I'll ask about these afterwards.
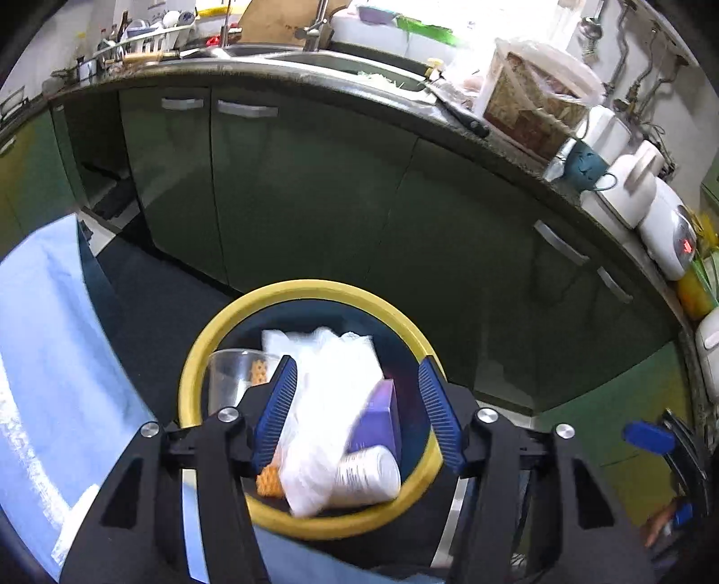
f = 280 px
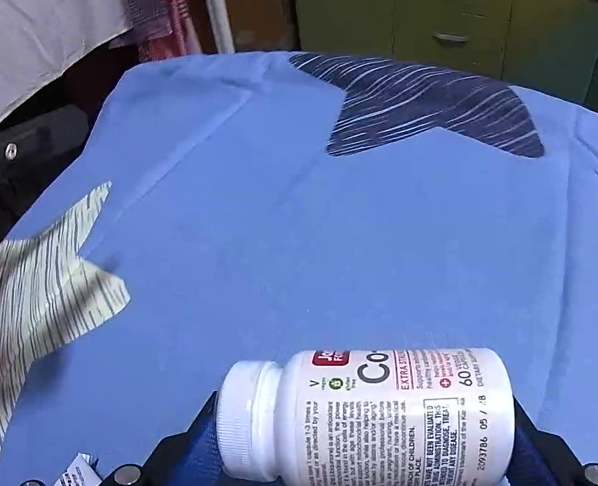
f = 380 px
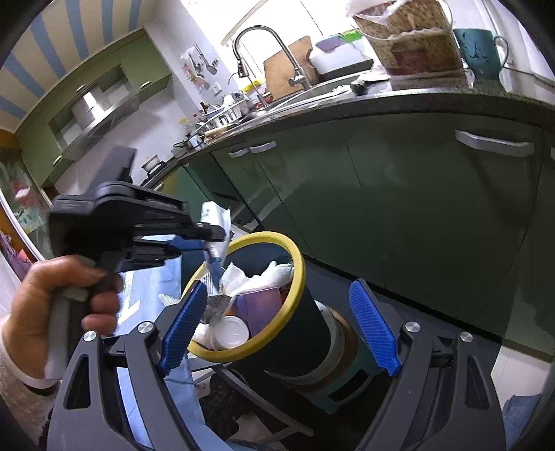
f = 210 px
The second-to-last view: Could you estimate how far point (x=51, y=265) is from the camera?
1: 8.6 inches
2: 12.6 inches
1
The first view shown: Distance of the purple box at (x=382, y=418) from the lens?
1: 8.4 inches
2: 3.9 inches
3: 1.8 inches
1
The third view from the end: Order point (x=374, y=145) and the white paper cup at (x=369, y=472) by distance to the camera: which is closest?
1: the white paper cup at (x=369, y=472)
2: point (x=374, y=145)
1
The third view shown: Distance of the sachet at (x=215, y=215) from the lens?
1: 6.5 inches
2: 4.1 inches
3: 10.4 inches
3
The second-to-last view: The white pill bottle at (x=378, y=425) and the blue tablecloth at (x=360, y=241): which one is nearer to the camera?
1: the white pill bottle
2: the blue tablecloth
1
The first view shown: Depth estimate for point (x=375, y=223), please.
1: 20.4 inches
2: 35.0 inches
1
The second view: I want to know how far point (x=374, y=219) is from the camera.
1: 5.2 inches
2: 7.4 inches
2
